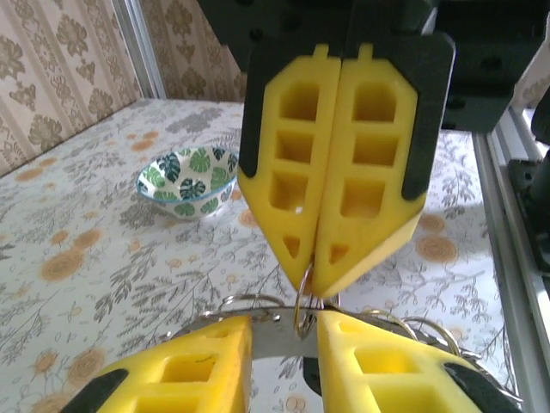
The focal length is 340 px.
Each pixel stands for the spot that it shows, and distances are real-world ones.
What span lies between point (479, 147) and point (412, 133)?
0.498m

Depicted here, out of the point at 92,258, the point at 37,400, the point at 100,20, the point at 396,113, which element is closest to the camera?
the point at 396,113

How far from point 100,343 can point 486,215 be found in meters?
0.416

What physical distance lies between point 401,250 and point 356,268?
27.6 centimetres

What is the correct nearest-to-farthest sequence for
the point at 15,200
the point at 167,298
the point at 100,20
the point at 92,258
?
1. the point at 167,298
2. the point at 92,258
3. the point at 15,200
4. the point at 100,20

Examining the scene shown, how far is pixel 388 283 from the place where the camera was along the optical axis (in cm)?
31.1

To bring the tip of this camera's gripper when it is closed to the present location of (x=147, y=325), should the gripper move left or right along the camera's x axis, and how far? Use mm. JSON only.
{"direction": "left", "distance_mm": 118}

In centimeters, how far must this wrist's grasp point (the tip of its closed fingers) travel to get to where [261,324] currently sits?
0.9

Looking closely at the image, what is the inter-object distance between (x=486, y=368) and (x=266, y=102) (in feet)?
0.858

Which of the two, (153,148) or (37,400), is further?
(153,148)

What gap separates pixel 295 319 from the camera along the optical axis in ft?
0.319

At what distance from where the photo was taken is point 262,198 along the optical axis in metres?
0.094

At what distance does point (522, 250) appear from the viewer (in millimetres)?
326

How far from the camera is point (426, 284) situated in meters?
0.306

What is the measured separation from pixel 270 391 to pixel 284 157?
208 mm

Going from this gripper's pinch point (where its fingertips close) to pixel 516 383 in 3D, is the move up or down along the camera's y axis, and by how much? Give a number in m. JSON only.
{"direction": "down", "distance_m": 0.090}

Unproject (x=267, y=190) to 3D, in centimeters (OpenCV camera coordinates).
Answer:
(-0.3, -0.5, 9.3)

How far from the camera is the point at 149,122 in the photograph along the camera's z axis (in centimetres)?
67.4

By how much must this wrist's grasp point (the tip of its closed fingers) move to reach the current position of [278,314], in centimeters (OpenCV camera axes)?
(-0.2, -0.2, 0.7)

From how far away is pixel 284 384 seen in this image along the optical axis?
24.6 centimetres

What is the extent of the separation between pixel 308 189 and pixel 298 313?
0.120 feet

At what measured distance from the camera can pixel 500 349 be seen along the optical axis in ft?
0.829

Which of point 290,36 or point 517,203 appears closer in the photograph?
point 290,36

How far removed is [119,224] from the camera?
0.416m

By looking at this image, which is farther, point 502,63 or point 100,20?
point 100,20

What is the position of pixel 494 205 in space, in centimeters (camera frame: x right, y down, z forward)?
(25.5, -0.2, 39.1)

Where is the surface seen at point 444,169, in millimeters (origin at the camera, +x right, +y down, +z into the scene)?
(226, -50, 452)
